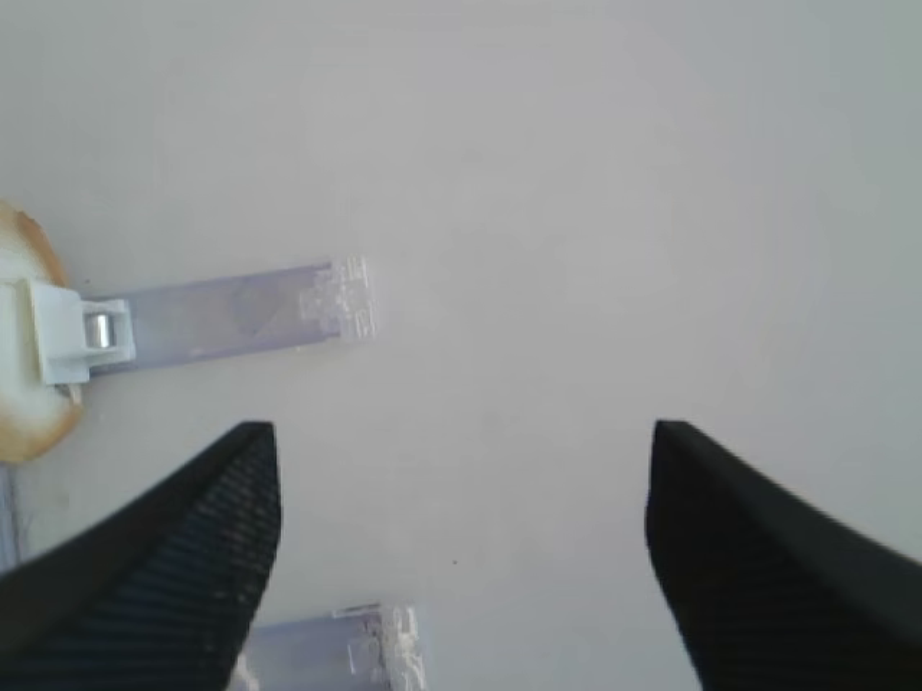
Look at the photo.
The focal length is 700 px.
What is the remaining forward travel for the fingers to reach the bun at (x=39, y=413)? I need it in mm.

127mm

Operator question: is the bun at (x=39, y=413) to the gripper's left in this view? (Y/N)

Y

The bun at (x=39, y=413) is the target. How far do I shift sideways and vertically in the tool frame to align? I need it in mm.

left: 155mm, then down: 59mm

